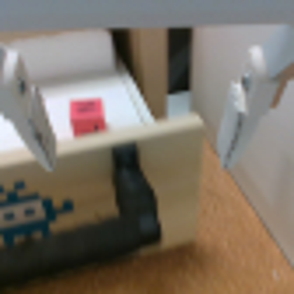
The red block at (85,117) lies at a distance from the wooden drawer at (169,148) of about 10.7 cm.
